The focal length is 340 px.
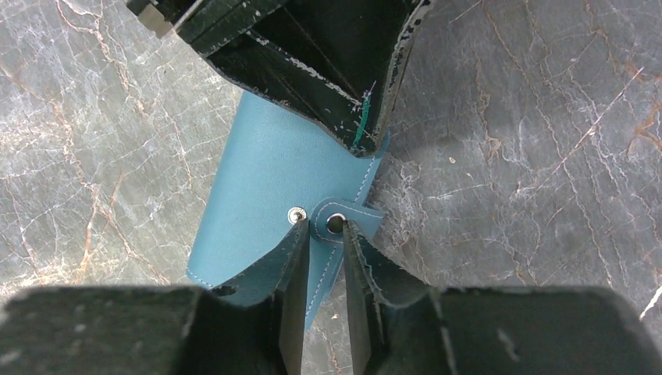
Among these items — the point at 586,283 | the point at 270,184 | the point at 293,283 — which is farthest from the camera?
the point at 586,283

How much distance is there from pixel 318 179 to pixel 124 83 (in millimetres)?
125

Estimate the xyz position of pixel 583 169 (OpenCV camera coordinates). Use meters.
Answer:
(0.129, -0.010, 0.170)

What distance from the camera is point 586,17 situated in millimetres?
159

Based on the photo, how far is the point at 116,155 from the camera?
0.634 ft

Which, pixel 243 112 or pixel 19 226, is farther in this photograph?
pixel 19 226

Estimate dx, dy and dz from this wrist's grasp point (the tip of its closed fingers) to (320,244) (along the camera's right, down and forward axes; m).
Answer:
(-0.003, 0.010, 0.010)

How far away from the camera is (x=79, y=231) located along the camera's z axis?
203mm

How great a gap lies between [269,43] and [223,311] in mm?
75

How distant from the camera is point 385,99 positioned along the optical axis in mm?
111

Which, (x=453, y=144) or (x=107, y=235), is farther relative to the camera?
(x=107, y=235)

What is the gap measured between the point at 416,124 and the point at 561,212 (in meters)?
0.088

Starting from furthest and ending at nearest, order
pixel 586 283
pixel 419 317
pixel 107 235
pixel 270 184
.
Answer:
pixel 107 235
pixel 586 283
pixel 270 184
pixel 419 317

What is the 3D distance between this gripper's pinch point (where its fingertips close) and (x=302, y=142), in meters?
0.039

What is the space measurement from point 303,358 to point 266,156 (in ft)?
0.412

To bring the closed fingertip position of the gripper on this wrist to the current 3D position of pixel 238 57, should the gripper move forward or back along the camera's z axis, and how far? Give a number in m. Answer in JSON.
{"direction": "back", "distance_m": 0.045}

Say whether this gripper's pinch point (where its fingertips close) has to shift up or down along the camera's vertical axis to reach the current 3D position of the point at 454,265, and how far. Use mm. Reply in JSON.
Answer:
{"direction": "down", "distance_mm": 25}

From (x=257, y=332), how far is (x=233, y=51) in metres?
0.085

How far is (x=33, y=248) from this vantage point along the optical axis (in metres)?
0.208

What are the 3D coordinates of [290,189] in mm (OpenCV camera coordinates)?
(-18, 0, 157)

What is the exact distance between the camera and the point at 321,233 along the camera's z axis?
0.156 metres

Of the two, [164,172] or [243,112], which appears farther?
[164,172]

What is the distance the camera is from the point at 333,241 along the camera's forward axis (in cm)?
15.9

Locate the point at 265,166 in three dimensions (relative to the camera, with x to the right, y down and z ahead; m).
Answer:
(-0.030, -0.011, 0.158)

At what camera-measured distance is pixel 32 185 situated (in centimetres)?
20.1

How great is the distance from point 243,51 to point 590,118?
0.552 ft

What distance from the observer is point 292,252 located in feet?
0.335
